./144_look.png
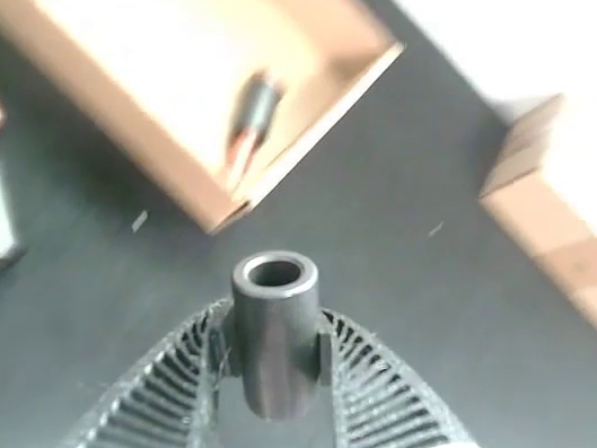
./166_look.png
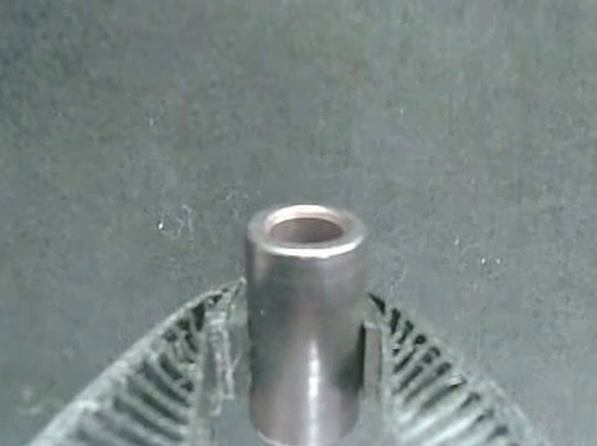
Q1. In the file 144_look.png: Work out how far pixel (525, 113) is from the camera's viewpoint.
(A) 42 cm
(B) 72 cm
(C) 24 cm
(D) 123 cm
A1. (A) 42 cm

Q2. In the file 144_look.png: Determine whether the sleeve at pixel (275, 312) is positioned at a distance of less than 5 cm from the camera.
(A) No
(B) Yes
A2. (A) No

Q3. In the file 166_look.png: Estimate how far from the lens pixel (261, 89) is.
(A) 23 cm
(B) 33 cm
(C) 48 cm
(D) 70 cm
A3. (A) 23 cm

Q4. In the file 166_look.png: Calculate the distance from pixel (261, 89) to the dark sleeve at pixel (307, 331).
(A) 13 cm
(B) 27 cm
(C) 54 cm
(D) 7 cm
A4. (A) 13 cm

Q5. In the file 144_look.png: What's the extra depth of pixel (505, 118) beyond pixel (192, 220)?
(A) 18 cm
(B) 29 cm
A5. (A) 18 cm

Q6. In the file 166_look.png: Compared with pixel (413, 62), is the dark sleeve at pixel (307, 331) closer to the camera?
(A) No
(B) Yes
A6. (B) Yes

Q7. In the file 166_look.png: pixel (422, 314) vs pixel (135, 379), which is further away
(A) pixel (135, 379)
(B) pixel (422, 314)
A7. (B) pixel (422, 314)

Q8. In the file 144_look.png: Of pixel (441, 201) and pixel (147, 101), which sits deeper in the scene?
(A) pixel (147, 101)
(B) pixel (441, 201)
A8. (B) pixel (441, 201)

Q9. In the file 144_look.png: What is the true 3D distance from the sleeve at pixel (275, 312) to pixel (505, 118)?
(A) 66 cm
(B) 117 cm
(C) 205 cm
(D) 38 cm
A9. (D) 38 cm

